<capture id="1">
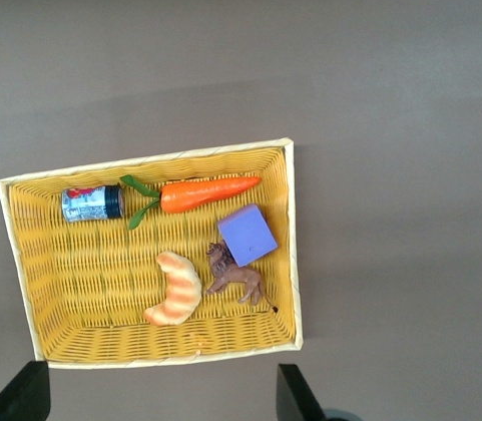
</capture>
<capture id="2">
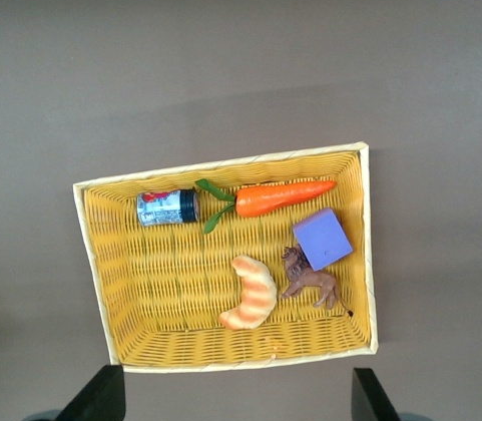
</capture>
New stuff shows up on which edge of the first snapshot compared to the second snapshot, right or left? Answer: right
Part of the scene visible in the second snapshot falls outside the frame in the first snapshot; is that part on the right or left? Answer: left
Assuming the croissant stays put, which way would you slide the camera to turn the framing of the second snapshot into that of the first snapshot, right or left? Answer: right
